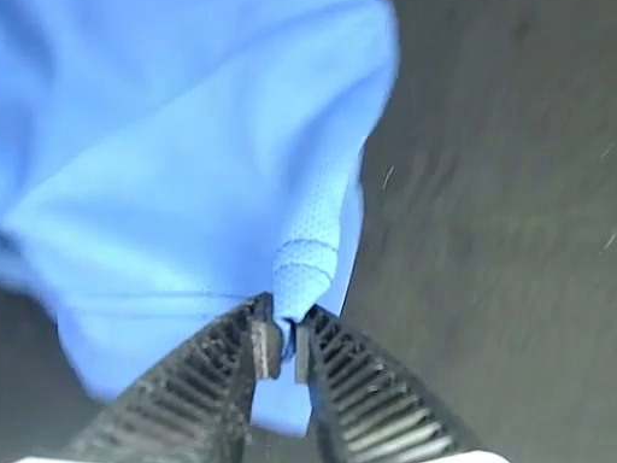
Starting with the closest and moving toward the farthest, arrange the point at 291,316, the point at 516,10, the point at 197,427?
1. the point at 197,427
2. the point at 291,316
3. the point at 516,10

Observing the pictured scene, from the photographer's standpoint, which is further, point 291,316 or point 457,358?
point 457,358

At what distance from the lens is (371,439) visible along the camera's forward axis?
0.285ft

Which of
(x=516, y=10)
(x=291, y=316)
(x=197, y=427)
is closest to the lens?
(x=197, y=427)

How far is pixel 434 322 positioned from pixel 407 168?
70mm

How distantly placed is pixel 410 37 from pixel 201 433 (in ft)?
0.562

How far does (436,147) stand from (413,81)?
0.028 metres

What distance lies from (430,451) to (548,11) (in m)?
0.187

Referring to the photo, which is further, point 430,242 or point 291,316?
point 430,242

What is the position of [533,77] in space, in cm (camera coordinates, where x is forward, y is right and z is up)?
(21.3, 8.9, 6.1)

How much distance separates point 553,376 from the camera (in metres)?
0.246

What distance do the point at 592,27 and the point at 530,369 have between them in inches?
5.77

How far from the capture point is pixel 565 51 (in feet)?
0.690

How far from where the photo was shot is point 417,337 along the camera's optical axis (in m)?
0.241

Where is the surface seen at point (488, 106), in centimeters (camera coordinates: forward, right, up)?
(21.5, 7.2, 5.0)

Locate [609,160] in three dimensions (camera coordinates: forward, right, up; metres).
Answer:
(0.220, 0.123, 0.029)

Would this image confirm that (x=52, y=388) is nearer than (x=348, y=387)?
No

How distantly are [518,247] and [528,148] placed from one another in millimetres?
42

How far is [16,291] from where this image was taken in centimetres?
24.0

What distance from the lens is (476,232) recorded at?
228 mm

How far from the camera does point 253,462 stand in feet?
0.862

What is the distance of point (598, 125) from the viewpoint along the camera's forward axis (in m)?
0.217

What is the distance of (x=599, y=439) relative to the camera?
254mm
